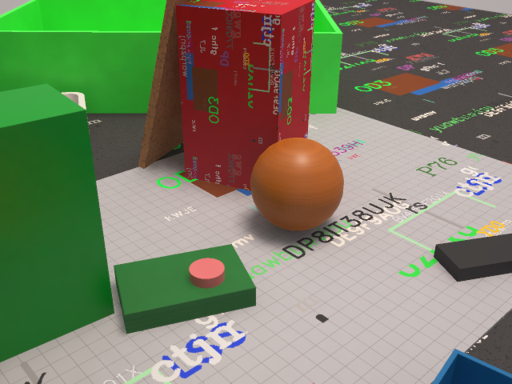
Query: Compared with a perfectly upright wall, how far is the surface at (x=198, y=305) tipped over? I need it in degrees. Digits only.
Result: 0
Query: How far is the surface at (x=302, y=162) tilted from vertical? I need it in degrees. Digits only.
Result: 54
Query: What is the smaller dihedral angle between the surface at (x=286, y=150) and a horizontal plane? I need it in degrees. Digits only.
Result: 22
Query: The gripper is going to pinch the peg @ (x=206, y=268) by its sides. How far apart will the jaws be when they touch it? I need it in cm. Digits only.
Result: 2.1
